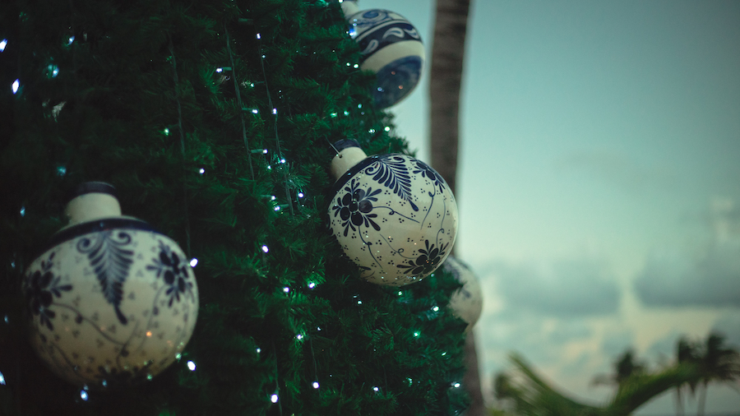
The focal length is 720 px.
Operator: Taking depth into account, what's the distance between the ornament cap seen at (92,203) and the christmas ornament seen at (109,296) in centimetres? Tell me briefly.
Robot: About 14.4 cm apart.
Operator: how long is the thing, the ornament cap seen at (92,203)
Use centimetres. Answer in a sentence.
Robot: I make the ornament cap seen at (92,203) about 6.8 cm.
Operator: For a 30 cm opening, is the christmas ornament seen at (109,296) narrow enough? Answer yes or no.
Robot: yes
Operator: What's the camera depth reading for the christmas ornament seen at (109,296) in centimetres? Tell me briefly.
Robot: Roughly 81.7 cm from the viewpoint.
